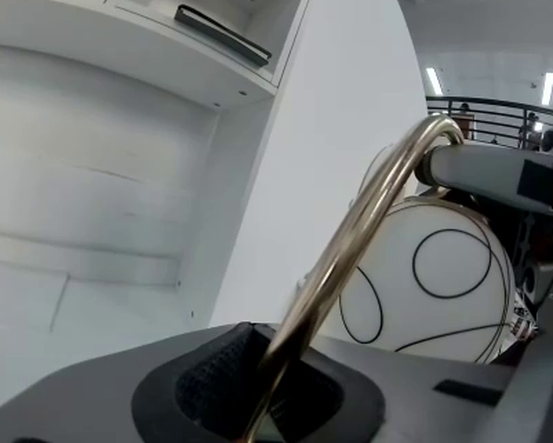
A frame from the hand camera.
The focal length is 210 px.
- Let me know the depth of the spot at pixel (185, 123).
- It's roughly 17.8 inches from the lens.
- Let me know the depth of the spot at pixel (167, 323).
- It's roughly 15.5 inches from the lens.
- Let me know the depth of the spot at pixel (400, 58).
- It's roughly 39.3 inches from the lens.
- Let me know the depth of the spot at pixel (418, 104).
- It's roughly 51.0 inches from the lens.
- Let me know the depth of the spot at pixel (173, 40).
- It's roughly 8.0 inches from the lens.
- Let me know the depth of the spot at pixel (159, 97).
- It's roughly 15.5 inches from the lens.
